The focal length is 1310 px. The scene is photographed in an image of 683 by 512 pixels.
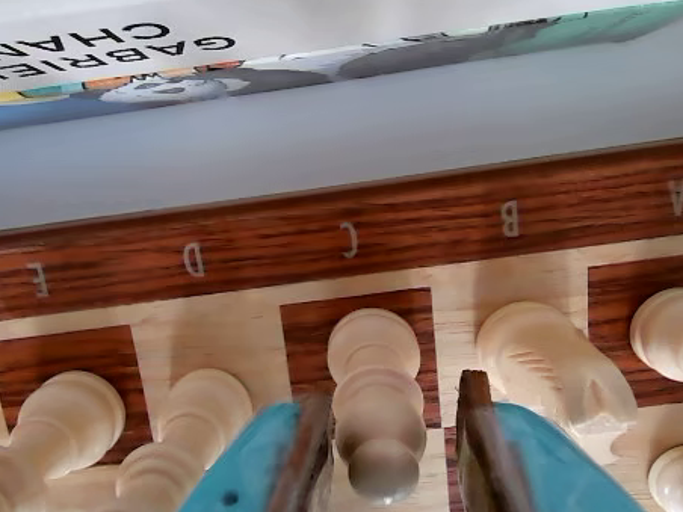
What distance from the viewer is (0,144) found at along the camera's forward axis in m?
0.18

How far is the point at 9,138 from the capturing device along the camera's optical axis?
18.2 centimetres

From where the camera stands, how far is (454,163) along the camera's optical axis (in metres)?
0.18

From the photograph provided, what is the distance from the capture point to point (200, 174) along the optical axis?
7.15 inches

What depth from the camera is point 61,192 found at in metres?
0.18

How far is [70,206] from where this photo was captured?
18.2 cm

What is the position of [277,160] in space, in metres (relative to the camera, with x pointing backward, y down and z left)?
(-0.181, -0.017, 0.011)

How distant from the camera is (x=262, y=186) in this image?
182 millimetres

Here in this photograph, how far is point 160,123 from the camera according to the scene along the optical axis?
0.594ft

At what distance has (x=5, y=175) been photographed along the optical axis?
18.2 cm
